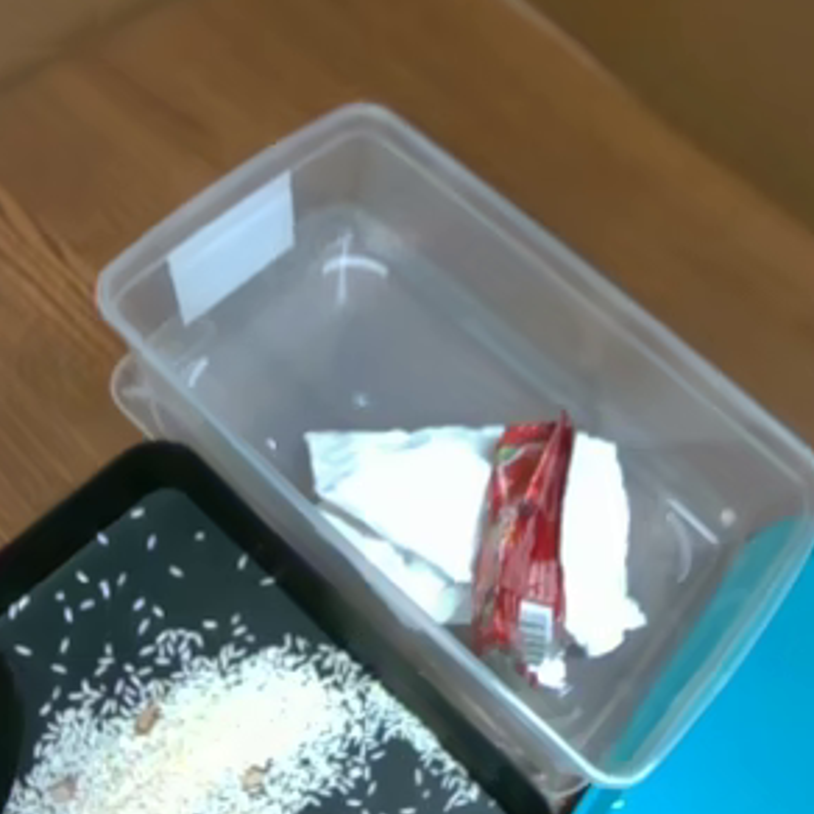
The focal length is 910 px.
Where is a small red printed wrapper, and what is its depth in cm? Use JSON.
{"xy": [519, 581], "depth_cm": 42.5}
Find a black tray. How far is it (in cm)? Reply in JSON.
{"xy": [160, 469], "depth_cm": 45.1}
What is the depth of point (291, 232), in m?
0.51
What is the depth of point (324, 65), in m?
0.63
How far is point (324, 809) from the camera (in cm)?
40.9
